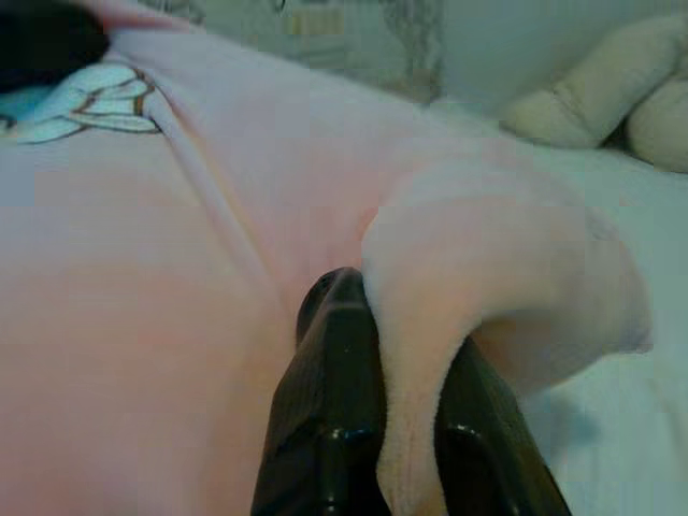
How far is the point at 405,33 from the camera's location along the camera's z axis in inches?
43.41

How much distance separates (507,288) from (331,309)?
0.029 m

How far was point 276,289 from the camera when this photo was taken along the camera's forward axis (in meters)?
0.112

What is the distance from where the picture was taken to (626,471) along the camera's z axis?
0.323 meters

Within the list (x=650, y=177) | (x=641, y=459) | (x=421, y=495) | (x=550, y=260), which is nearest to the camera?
(x=421, y=495)

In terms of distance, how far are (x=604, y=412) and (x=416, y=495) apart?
0.387m

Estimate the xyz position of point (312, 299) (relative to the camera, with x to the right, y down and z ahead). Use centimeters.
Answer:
(-0.6, 0.9, 8.7)

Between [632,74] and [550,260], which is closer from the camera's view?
[550,260]

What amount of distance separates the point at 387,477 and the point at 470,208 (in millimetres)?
53

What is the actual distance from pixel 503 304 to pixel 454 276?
0.010m

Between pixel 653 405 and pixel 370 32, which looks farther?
pixel 370 32

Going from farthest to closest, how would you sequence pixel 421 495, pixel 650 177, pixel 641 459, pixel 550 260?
pixel 650 177 > pixel 641 459 > pixel 550 260 > pixel 421 495

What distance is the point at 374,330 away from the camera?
0.067m

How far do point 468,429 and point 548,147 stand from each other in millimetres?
1105

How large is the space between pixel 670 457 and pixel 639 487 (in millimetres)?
46

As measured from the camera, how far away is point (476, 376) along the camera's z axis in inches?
2.40

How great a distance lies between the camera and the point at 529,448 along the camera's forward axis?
0.186 ft

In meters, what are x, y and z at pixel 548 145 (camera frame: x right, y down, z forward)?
(0.480, -0.256, 1.020)

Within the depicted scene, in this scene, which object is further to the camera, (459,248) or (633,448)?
(633,448)

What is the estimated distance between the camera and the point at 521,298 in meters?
0.075

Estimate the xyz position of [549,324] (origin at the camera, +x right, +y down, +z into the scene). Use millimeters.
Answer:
(40, 13, 85)

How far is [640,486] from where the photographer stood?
1.033 feet

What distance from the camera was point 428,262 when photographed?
7.2 centimetres
